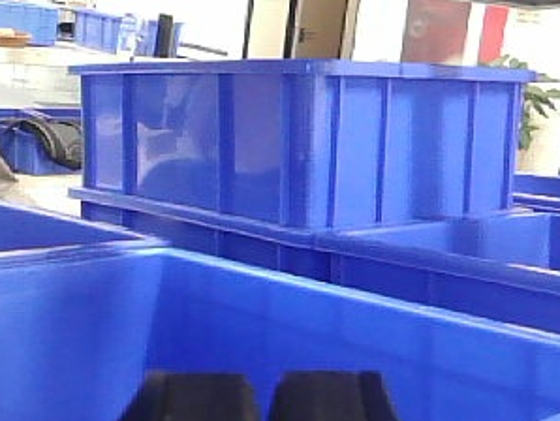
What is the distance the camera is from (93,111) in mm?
1102

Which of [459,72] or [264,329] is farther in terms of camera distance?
[459,72]

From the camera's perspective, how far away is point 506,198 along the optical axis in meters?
1.004

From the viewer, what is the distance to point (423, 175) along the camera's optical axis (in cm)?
91.8

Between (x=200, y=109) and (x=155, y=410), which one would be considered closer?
(x=155, y=410)

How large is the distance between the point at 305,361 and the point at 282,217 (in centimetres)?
28.2

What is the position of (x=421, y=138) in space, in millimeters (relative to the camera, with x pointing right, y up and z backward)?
(138, 71, -910)

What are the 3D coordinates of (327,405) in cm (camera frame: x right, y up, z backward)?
(0.5, -2.2, -10.7)

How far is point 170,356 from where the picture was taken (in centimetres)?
67.8

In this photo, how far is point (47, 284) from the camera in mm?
627

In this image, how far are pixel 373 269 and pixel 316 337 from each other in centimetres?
20.5

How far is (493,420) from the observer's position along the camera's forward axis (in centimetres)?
46.7

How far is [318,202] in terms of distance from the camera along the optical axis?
0.830m

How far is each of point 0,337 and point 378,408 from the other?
21.08 inches

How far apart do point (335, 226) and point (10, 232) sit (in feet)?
0.979

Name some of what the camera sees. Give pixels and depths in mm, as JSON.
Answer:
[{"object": "open empty blue crate", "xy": [294, 326], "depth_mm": 582}]

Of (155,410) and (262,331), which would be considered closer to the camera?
(155,410)

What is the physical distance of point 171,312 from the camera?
0.677m
